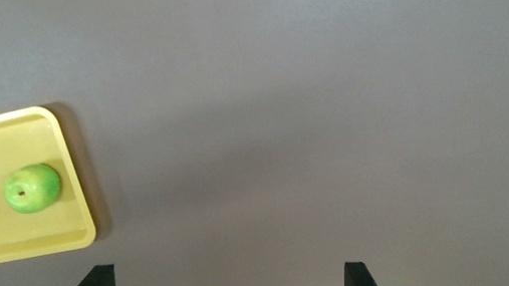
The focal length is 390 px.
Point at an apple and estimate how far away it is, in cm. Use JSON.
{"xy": [31, 188], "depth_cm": 63.1}
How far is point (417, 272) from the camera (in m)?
0.68
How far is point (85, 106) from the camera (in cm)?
66.2
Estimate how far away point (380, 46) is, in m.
0.59
